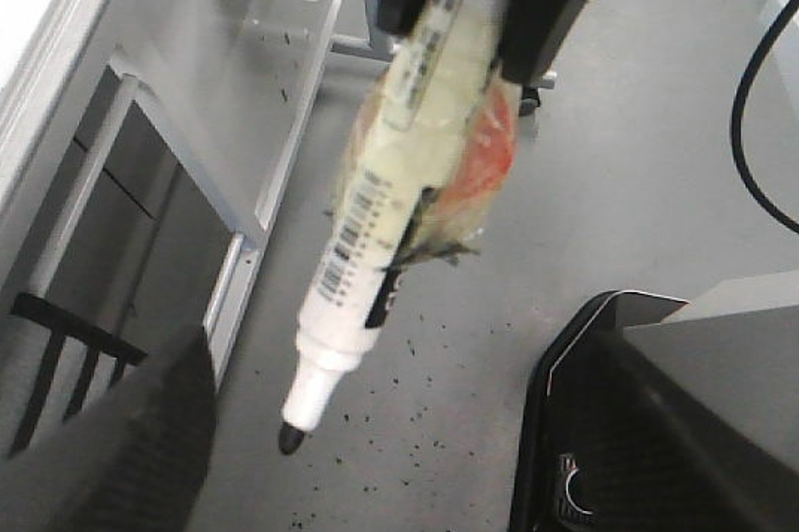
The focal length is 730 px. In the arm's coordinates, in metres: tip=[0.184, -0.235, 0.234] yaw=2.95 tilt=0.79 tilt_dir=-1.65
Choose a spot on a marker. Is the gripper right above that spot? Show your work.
Marker: pixel (376, 239)
Spot straight below the gripper: (453, 494)
Gap right in the image ≈ -0.003 m
Gap up in the image ≈ 0.022 m
Image right, in the arm's axes = (cos(yaw), sin(yaw)) = (cos(2.95), sin(2.95)) = (-0.982, 0.190)
Image up, in the arm's axes = (-sin(yaw), cos(yaw)) = (-0.190, -0.982)
Move = gap right × image right + gap up × image up = -0.003 × (-0.982, 0.190) + 0.022 × (-0.190, -0.982) = (-0.001, -0.022) m
Target = tip + move = (0.184, -0.235) + (-0.001, -0.022) = (0.183, -0.257) m
Length of the move = √((-0.001)² + (-0.022)²) = 0.022 m
Lined up (within 0.02 m)? 0.022 ≥ 0.02, so no
